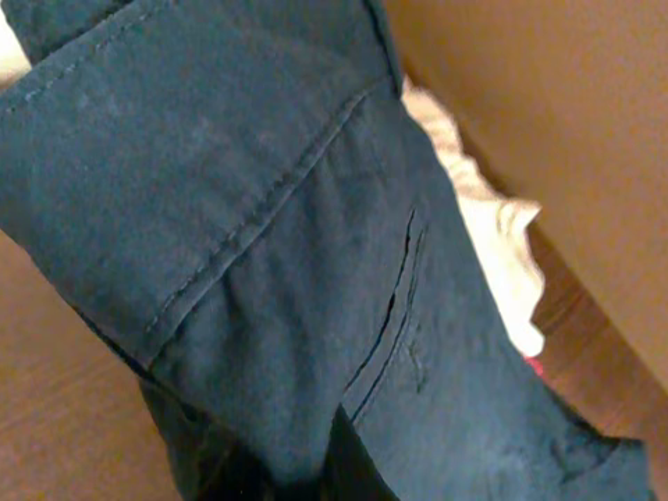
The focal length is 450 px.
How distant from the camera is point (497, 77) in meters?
0.444

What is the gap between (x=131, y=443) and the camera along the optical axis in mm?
276

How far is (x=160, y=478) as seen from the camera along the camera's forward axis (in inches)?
10.85

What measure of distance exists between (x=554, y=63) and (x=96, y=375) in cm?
43.7

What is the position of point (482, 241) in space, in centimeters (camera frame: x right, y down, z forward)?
(12.9, -0.8, 40.9)

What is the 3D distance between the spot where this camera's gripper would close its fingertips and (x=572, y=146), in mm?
410

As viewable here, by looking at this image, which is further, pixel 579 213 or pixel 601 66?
pixel 579 213

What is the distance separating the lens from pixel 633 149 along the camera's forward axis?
38.3cm

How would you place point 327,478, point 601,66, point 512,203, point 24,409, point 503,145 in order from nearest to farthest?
point 327,478 → point 24,409 → point 601,66 → point 512,203 → point 503,145

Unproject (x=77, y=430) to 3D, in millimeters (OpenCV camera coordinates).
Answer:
(-161, 113, 268)

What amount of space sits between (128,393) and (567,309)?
15.27 inches

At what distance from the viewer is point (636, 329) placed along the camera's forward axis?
44.1 cm

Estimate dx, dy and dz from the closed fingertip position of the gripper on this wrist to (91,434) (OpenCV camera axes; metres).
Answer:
(-0.144, 0.082, 0.176)

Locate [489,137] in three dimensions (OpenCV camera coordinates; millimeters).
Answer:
(156, -115, 473)

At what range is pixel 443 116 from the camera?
0.460m

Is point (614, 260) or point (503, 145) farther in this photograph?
point (503, 145)

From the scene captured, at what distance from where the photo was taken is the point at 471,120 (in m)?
0.480

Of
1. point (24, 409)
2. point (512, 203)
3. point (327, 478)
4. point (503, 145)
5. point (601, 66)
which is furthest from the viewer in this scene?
point (503, 145)

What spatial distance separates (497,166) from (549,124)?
0.213 ft

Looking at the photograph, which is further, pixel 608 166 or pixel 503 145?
pixel 503 145

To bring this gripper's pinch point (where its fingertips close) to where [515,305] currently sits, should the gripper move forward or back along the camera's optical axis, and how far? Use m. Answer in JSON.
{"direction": "forward", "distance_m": 0.303}

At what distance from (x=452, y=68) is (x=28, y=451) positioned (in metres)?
0.486

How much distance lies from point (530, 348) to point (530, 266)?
0.077m

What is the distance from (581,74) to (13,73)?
0.461 meters

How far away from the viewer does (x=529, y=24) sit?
15.85 inches

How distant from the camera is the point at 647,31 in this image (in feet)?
1.133

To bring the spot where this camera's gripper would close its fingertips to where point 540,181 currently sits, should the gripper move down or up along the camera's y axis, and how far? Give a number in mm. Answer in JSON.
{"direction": "up", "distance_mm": 101}
